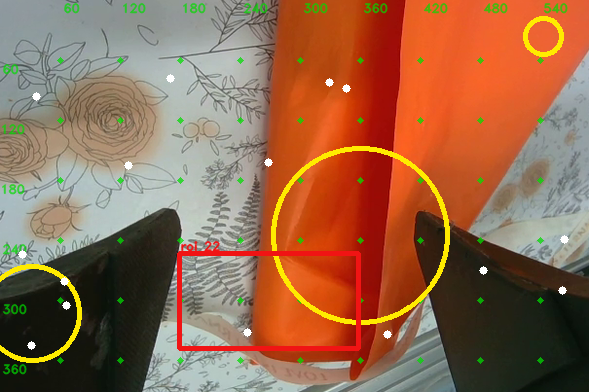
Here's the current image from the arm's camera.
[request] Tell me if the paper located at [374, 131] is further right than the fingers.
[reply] Yes.
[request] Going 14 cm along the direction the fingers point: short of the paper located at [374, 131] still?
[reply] No.
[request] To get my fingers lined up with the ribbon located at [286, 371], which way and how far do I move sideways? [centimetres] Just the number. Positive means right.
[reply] -0.5
